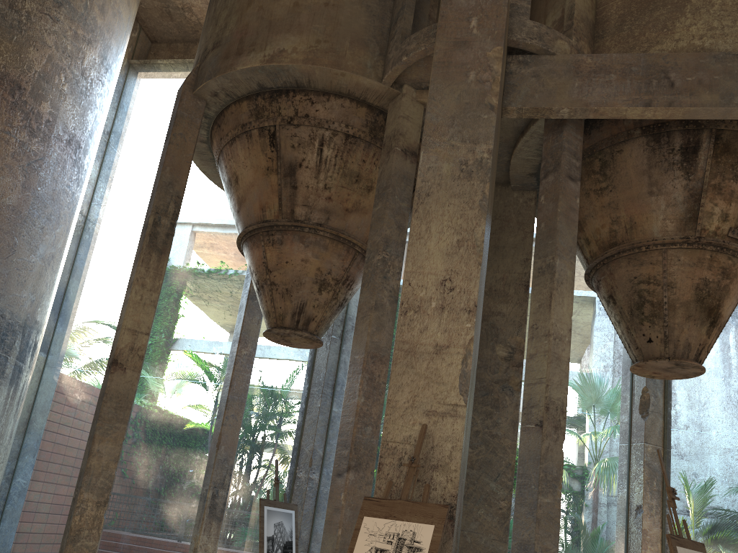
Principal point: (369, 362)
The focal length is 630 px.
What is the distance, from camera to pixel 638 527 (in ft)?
30.9

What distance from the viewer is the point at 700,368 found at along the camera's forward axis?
24.1 feet

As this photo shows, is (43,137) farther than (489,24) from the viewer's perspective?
Yes

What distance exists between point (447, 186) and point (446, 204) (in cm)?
18

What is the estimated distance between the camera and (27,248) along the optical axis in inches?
354

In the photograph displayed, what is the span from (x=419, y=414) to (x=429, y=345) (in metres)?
0.57

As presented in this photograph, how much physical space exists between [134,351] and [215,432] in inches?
119

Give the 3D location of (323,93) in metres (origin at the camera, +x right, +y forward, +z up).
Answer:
(-0.56, 7.68, 3.26)

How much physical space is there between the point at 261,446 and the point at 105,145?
93.5 feet

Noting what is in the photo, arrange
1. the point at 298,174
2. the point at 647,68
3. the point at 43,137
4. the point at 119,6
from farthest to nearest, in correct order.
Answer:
the point at 119,6
the point at 43,137
the point at 298,174
the point at 647,68

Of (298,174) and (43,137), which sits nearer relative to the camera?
(298,174)

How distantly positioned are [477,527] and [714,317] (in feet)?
12.5

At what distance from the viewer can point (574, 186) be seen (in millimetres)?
6894

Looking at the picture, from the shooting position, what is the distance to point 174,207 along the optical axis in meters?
7.73

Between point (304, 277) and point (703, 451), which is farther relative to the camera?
point (703, 451)

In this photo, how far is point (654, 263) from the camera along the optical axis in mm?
7219

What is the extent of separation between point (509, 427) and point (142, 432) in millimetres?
32827

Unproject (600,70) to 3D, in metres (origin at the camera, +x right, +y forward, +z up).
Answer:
(2.37, 6.47, 2.98)

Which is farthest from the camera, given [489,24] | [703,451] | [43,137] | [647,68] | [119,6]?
[703,451]

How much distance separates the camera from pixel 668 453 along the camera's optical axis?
3835 centimetres

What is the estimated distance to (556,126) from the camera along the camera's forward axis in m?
7.08

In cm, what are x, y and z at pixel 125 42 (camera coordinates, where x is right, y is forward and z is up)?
(-435, 1132, 571)

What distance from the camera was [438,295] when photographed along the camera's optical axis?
515 cm
